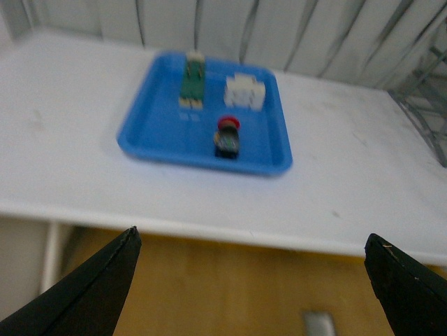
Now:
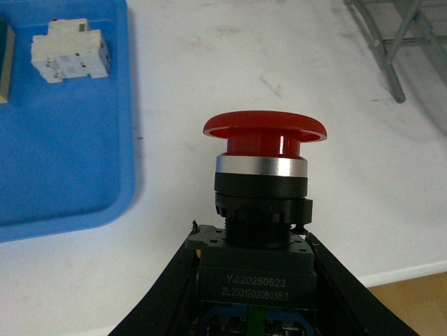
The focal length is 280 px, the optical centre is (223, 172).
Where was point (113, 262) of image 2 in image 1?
[185, 175]
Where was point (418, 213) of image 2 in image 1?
[380, 205]
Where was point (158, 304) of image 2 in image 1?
on the gripper
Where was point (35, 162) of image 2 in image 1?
[148, 117]
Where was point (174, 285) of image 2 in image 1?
on the gripper
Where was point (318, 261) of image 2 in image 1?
on the gripper
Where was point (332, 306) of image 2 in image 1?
on the gripper
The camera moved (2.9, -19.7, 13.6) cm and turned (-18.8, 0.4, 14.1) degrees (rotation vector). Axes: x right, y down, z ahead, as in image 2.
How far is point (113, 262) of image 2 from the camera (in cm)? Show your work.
Match in image 1: (185, 175)
Lens distortion: small
Corrected for the turn = (185, 175) rotated by (18.8, -0.4, -14.1) degrees = (171, 91)
Disparity in y = 91 − 262 = -171 px
Pixels from centre = 91 − 172 = -81 px
Depth = (focal length × move down − pixels from centre × move ahead) ÷ disparity = (280 × (-19.7) − (-81) × 13.6) ÷ (-171) = (-5516 − (-1101.6)) ÷ (-171) = -4414.4 ÷ (-171) = 25.8 cm
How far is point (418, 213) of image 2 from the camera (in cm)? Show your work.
Match in image 1: (380, 205)
Lens distortion: small
Corrected for the turn = (380, 205) rotated by (18.8, -0.4, -14.1) degrees = (375, 72)
Disparity in y = 72 − 213 = -141 px
Pixels from centre = 72 − 172 = -100 px
Depth = (focal length × move down − pixels from centre × move ahead) ÷ disparity = (280 × (-19.7) − (-100) × 13.6) ÷ (-141) = (-5516 − (-1360)) ÷ (-141) = -4156 ÷ (-141) = 29.5 cm
